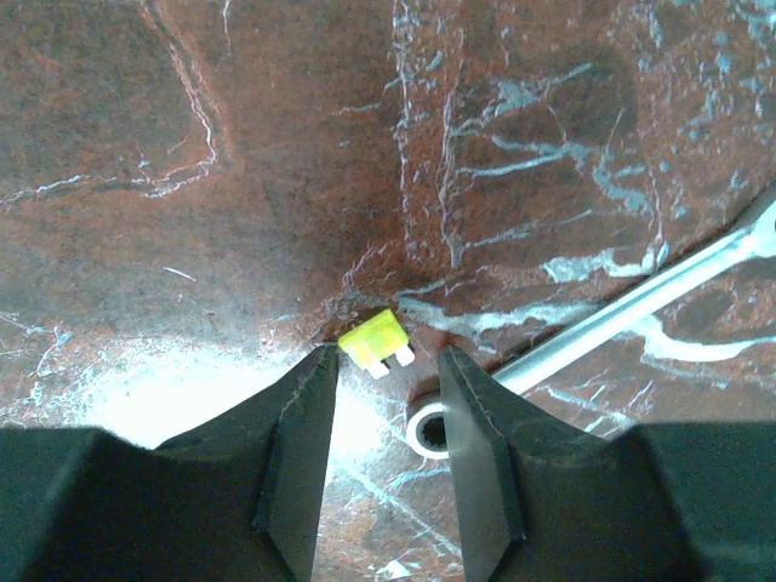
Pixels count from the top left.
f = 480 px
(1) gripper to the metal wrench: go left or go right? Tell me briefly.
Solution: Right, judging by the image.
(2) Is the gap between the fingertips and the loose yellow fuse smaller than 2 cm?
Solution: yep
